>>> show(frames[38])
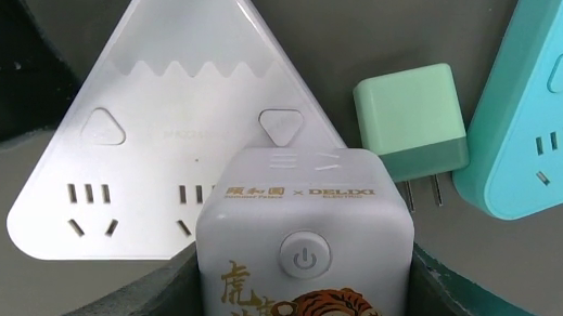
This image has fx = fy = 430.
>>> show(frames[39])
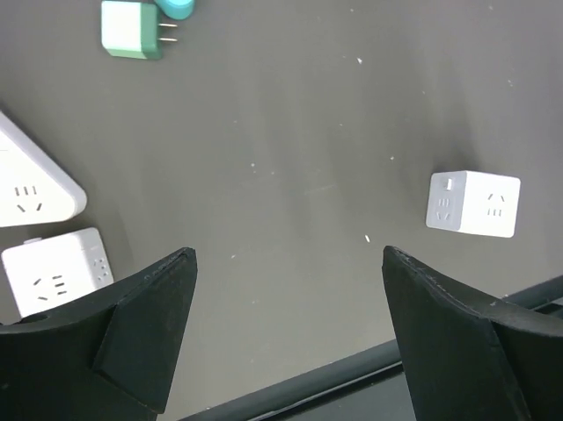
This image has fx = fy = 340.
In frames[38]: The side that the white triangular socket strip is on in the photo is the left.
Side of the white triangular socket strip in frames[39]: left.
